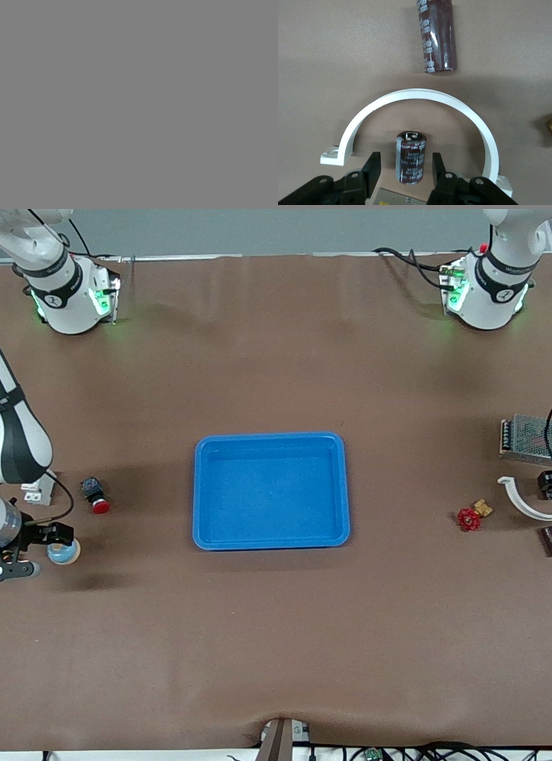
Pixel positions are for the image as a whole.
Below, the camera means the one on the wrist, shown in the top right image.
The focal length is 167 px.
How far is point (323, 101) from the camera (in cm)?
18.1
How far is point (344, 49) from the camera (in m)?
0.167
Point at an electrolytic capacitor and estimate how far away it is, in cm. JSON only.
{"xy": [411, 157], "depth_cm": 15.9}
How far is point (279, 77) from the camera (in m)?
0.177
